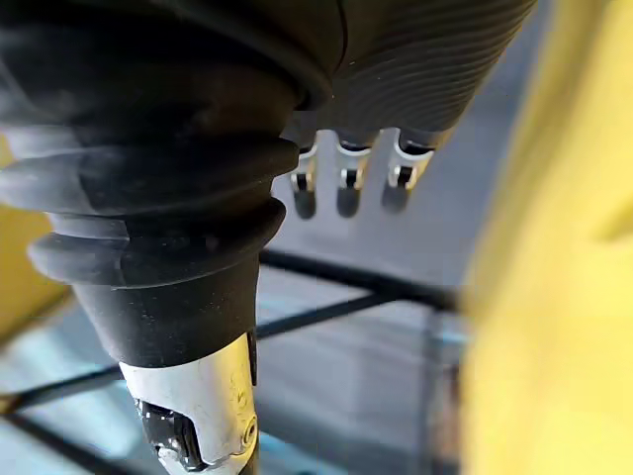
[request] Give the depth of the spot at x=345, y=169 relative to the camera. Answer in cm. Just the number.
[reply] 15.8
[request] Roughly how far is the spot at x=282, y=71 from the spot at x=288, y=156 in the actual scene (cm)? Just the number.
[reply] 1.8
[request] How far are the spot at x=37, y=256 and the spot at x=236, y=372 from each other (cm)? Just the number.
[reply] 6.0
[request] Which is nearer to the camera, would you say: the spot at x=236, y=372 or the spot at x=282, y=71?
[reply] spot at x=282, y=71
